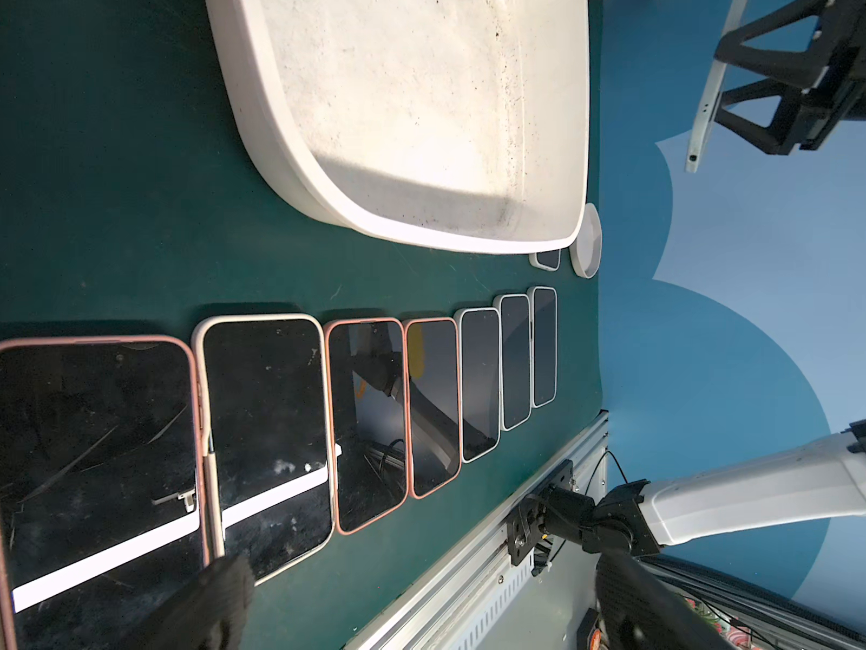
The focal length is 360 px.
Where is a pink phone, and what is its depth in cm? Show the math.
Location: (365, 344)
Endpoints: (364, 319), (374, 521)
Apparent size = sqrt((374 - 364)**2 + (521 - 319)**2) = 202 px
Physical size ~ 14.9 cm
Distance from the camera = focal length * physical size / apparent size = 360 * 14.9 / 202 = 26.6 cm
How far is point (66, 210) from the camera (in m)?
0.156
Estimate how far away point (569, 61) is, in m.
0.366
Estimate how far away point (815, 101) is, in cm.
29.5
